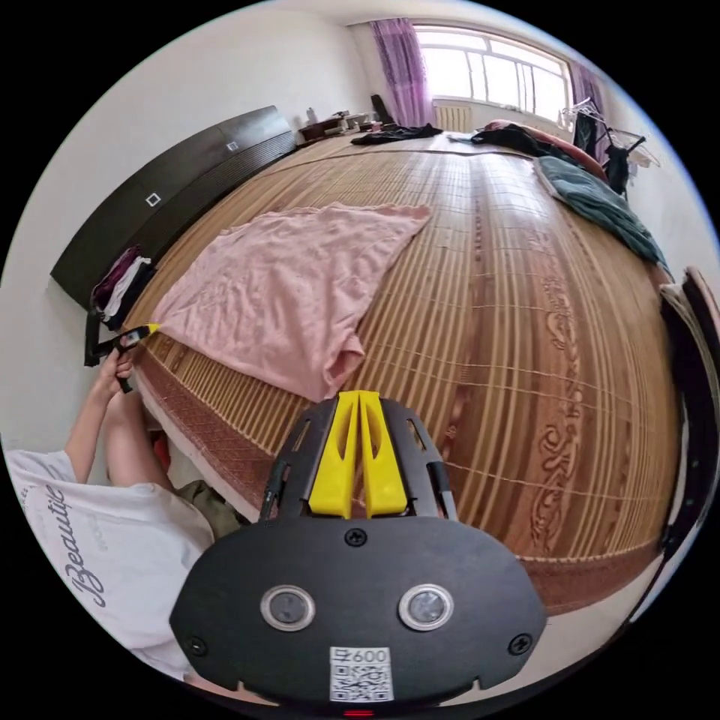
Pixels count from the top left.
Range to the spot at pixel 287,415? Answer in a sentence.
Looking through the camera, the spot at pixel 287,415 is about 0.234 metres away.

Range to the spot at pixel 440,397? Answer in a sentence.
Looking through the camera, the spot at pixel 440,397 is about 0.199 metres away.

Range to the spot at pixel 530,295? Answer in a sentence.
Looking through the camera, the spot at pixel 530,295 is about 0.193 metres away.

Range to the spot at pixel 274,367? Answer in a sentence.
Looking through the camera, the spot at pixel 274,367 is about 0.254 metres away.

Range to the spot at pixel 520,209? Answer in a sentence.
Looking through the camera, the spot at pixel 520,209 is about 0.265 metres away.

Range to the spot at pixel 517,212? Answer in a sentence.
Looking through the camera, the spot at pixel 517,212 is about 0.263 metres away.

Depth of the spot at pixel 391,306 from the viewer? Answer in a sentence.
The spot at pixel 391,306 is at a depth of 0.256 metres.

